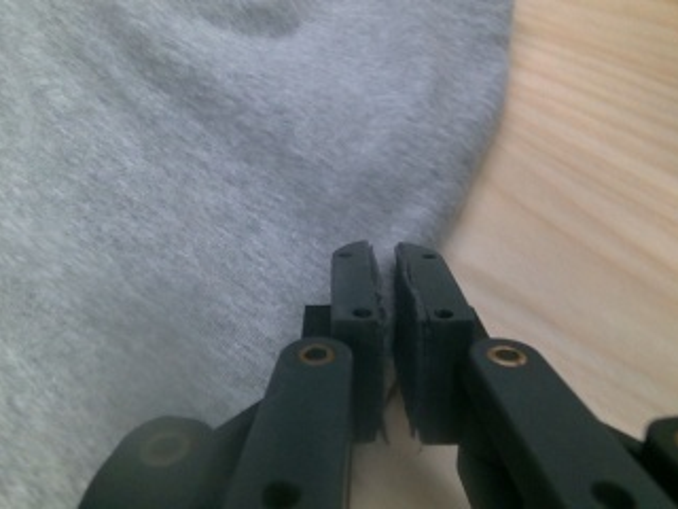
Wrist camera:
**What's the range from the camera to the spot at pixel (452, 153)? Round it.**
Around 12 centimeters.

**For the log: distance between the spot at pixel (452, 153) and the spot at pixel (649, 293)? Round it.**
I get 6 centimeters.

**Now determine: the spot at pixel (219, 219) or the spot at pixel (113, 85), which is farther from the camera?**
The spot at pixel (113, 85) is the farther one.

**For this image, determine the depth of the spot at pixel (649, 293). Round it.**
About 12 centimeters from the camera.

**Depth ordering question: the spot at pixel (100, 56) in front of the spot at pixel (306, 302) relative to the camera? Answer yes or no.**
No.

